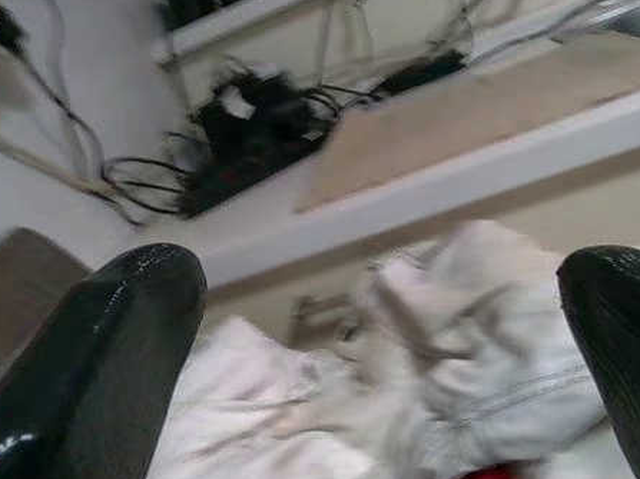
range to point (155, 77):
955 mm
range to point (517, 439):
306 mm
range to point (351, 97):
918 mm
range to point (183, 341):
98 mm
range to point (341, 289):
581 mm
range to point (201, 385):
421 mm
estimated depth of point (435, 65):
897 mm
